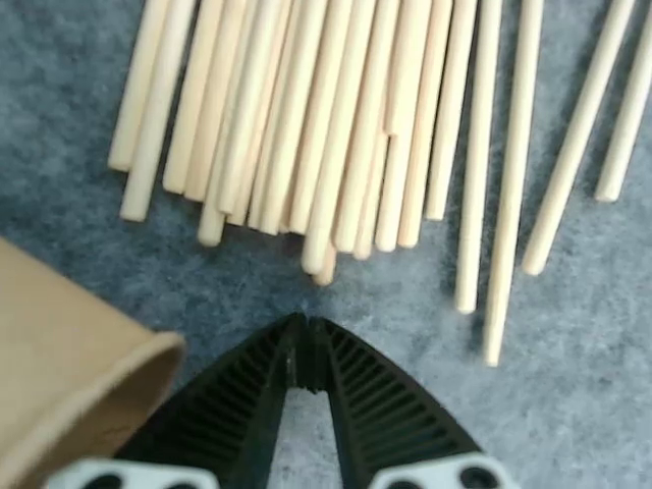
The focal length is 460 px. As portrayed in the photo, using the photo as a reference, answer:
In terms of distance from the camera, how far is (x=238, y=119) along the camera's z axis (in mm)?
127

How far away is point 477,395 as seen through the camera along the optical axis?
0.487 ft

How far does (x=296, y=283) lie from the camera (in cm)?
14.3

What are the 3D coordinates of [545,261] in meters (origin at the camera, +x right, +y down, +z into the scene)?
(0.071, 0.005, 0.154)

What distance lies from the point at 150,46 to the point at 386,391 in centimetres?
11.3

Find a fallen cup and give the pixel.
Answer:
[71, 368]

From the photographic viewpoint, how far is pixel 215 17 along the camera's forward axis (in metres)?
0.131

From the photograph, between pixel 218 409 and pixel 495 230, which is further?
pixel 495 230

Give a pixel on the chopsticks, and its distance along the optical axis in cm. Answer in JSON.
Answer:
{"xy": [336, 122], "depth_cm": 13.1}

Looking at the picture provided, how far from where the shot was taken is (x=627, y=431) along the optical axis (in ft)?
0.502

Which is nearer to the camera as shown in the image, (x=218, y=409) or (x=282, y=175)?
(x=218, y=409)

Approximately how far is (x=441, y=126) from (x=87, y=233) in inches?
4.38

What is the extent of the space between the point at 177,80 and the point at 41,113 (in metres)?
0.041

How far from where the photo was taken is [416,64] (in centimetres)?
13.8

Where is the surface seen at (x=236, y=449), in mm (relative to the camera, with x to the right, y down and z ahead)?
(-18, 37, 83)

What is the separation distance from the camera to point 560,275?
0.507ft

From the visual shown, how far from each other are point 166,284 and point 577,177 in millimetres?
139

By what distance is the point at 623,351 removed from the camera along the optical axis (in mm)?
155
